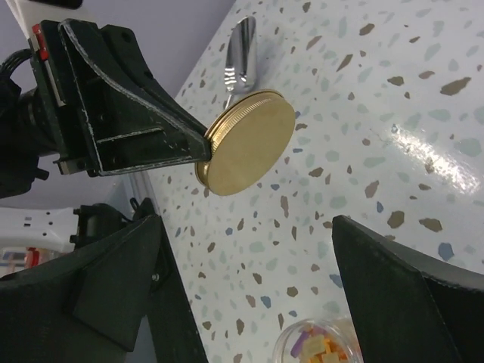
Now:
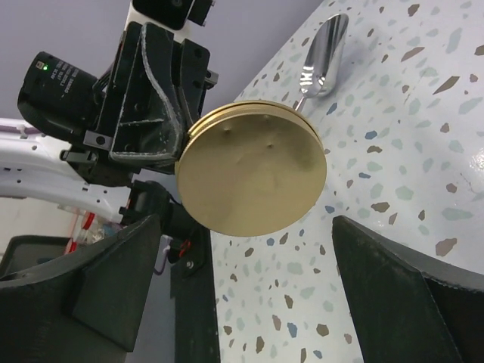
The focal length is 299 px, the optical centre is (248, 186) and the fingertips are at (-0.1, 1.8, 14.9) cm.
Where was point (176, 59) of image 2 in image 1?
[114, 54]
